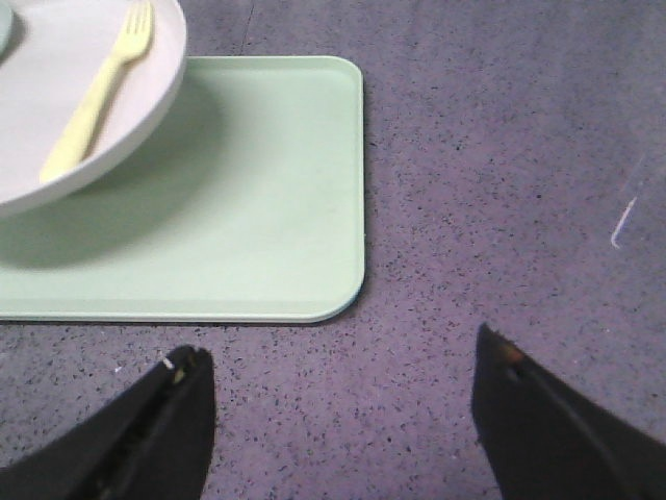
the fork lateral displacement: Left: 142 mm
the plate located at (68, 35) side relative to gripper (left/right): Left
fingertip plane to the plate located at (68, 35): 319 mm
tool-frame up/down offset to the plate located at (68, 35): Up: 77 mm
